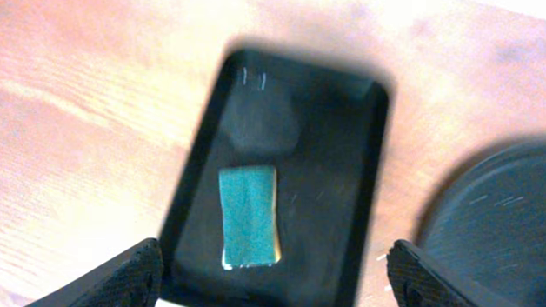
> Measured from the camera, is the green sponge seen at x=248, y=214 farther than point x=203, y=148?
no
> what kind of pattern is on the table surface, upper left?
It has pale, streaky lines like wood grain.
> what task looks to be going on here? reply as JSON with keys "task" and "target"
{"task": "likely picking from or placing into the black tray", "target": "teal-green rectangular item"}
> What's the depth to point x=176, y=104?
345 mm
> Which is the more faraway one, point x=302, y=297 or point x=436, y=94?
point x=436, y=94
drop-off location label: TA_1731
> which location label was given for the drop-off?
The drop-off location label is TA_1731.
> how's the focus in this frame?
Soft and blurry overall
